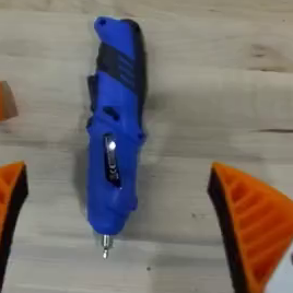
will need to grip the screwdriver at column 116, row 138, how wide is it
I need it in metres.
0.054 metres
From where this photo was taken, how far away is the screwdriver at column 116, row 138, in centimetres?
37.2 centimetres
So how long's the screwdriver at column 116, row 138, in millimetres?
205 millimetres
